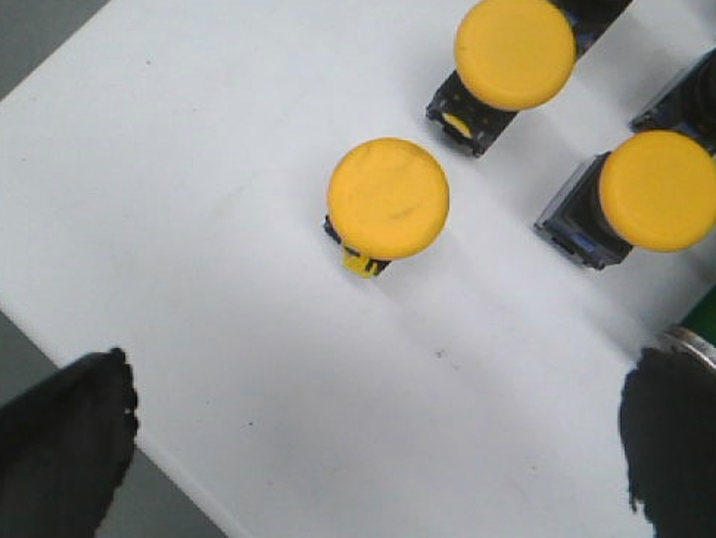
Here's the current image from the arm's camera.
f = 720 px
- the spot at 417,338 range from camera (inches): 11.5
- larger camera distance the spot at 204,93 or the spot at 681,227: spot at 204,93
- the spot at 56,288 camera range (inches): 11.4
- depth to the spot at 581,397 (inches): 11.4
- depth margin the spot at 36,342 over the spot at 410,171 (inches): 2.7
